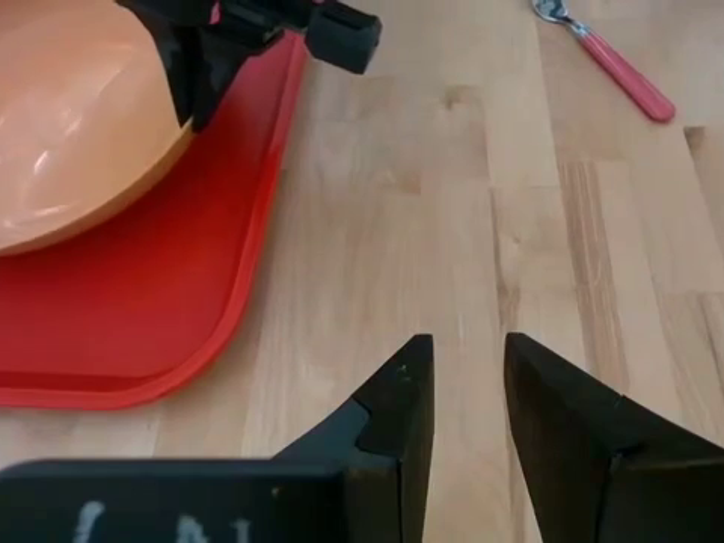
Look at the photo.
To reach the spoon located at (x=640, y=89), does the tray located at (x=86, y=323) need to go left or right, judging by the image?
right
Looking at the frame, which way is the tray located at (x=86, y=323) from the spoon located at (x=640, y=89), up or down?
down
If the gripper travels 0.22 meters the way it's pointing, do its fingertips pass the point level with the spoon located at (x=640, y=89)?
no
